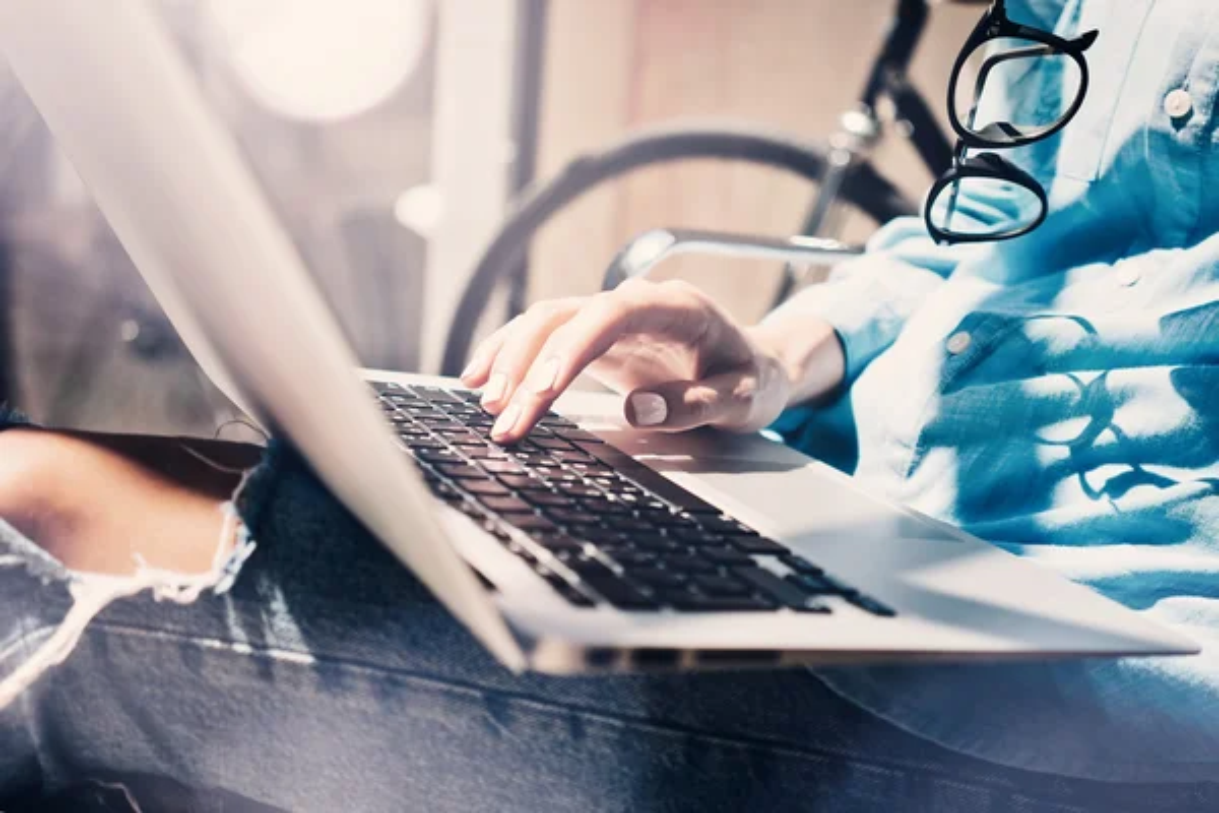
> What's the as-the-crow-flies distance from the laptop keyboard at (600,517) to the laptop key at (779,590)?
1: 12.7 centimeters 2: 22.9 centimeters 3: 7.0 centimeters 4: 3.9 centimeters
3
